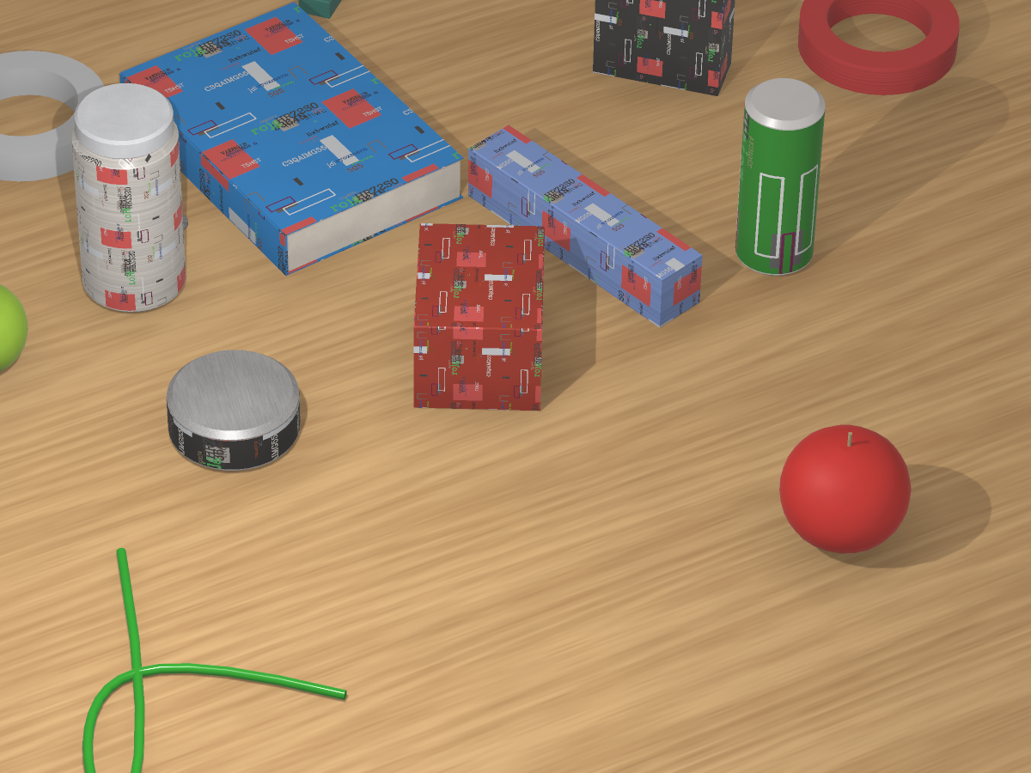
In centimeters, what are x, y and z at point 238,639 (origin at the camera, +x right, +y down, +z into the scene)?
(-17.0, 15.5, 252.3)

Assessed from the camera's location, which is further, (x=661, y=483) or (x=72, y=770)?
(x=661, y=483)

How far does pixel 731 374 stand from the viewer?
2.707 m

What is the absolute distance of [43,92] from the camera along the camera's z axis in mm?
2911

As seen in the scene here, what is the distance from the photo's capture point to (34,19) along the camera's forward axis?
117.28 inches

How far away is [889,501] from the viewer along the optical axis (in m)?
2.543

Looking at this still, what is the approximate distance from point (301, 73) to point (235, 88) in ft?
0.159

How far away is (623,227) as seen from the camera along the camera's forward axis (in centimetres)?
274.9

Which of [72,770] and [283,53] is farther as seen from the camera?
[283,53]

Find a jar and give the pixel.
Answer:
[129,197]

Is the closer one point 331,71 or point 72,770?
point 72,770

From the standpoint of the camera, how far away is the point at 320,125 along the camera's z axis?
2836 mm

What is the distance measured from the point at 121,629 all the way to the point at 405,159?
0.447 meters

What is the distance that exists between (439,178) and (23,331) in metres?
0.318

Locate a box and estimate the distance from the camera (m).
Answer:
[478, 317], 2.638 m

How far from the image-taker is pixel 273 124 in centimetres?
283.7

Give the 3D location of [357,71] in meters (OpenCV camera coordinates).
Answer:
(-0.110, -0.220, 2.881)

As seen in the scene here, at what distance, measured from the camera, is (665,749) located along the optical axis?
2461 mm

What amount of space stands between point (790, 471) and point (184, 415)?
0.387 m
